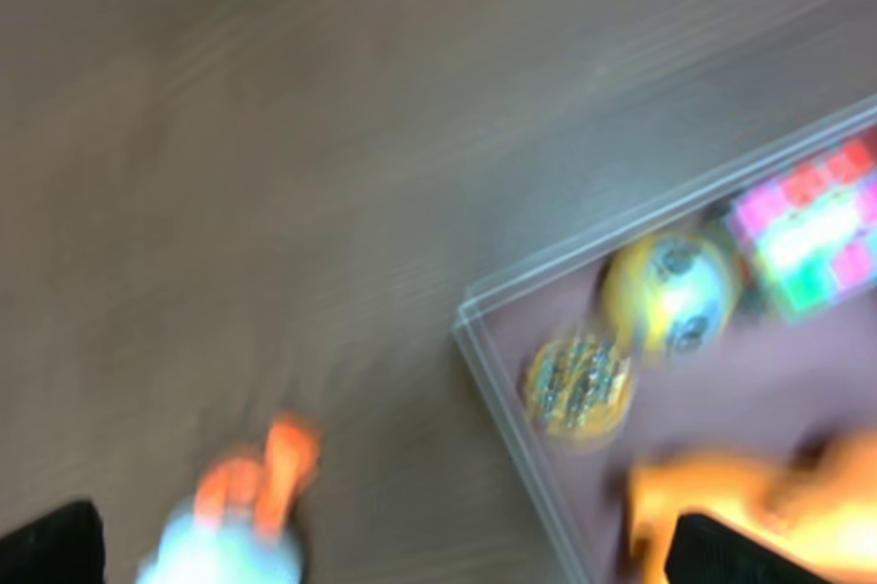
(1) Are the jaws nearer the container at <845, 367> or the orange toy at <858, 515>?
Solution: The orange toy — that one's closer.
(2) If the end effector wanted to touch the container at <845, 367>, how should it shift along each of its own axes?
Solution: The TCP reaches the container at <845, 367> after a tool-frame translation of 23.0 cm to the right, 7.5 cm down and 18.0 cm forward.
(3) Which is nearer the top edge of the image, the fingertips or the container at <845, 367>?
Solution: The container at <845, 367> is closer to the top edge than the fingertips.
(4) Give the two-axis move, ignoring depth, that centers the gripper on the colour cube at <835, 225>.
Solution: About 19.0 cm to the right and 0.2 cm up.
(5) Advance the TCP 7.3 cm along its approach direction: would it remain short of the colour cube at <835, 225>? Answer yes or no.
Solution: Yes
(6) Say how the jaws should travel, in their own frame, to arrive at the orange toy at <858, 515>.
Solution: The fingertips will meet the orange toy at <858, 515> after a gripper-frame move of 19.3 cm to the right, 10.3 cm down and 10.7 cm forward.
